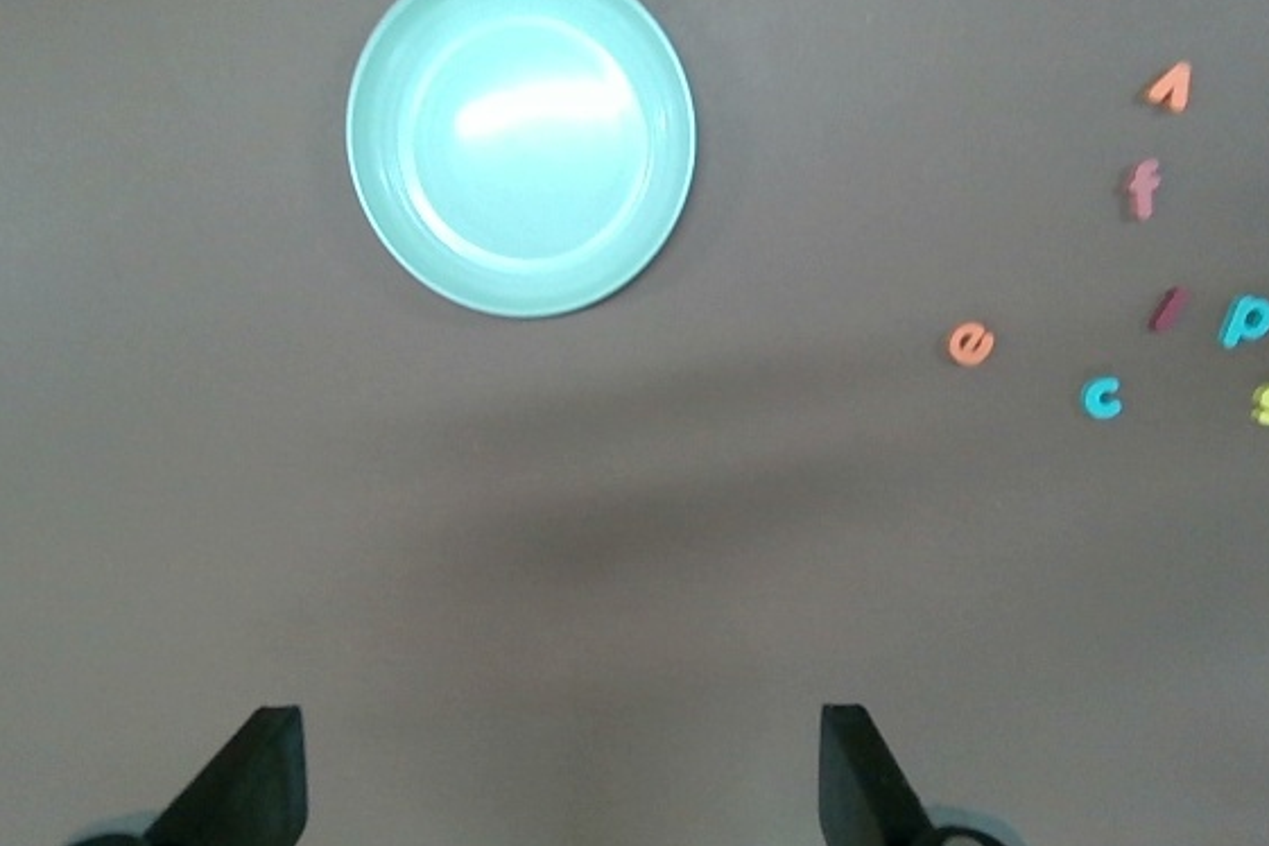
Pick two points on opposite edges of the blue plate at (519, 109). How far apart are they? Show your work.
Real span ≈ 19.6 cm
Edges: (347, 134), (693, 134)
Span in the image = 693 − 347 = 346 px
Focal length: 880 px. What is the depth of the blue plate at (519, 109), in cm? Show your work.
Distance from the camera = focal length × real span ÷ span in the image = 880 × 19.6 ÷ 346 = 49.8 cm
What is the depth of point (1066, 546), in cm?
56.6
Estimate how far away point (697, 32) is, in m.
0.501
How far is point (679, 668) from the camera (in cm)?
58.6
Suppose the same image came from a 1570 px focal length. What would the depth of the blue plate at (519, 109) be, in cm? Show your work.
Distance from the camera = focal length × real span ÷ span in the image = 1570 × 19.6 ÷ 346 = 88.9 cm
